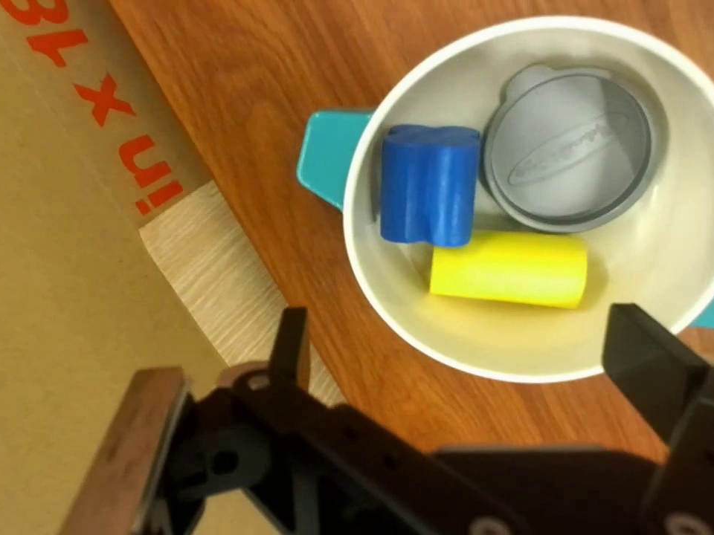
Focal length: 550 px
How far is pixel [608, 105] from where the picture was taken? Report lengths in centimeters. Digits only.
21.3
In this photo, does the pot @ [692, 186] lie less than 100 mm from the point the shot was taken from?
No.
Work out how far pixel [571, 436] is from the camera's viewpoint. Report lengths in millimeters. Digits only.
286
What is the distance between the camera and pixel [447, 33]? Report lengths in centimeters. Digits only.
21.7
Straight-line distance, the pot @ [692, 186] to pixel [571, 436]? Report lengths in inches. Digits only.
5.8
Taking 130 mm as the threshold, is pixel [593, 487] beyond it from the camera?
No.
